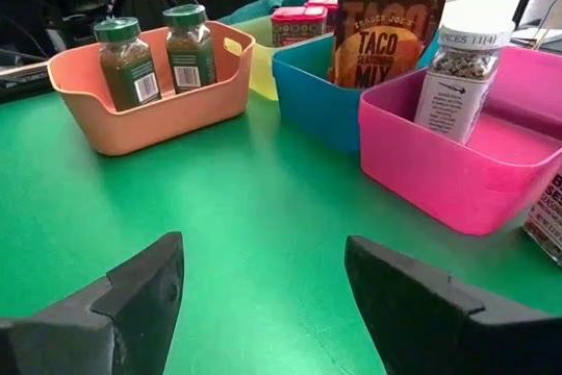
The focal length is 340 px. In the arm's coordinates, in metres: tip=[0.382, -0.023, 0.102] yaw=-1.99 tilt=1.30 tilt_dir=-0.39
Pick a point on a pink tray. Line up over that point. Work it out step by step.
Pink tray: at (473, 182)
Spot straight below the gripper: below the picture
Error right in the picture ≈ 0.129 m
Error up in the picture ≈ 0.092 m
Picture right, in the arm's axes = (cos(yaw), sin(yaw)) = (cos(-1.99), sin(-1.99)) = (-0.407, -0.913)
Picture up, in the arm's axes = (-sin(yaw), cos(yaw)) = (0.913, -0.407)
Move = error right * picture right + error up * picture up = 0.129 * (-0.407, -0.913) + 0.092 * (0.913, -0.407) = (0.031, -0.155) m
Target = tip + move = (0.382, -0.023) + (0.031, -0.155) = (0.413, -0.178) m
Distance to move = sqrt(0.031^2 + (-0.155)^2) = 0.158 m
Already lined up (within 0.02 m)? 0.158 >= 0.02, so no
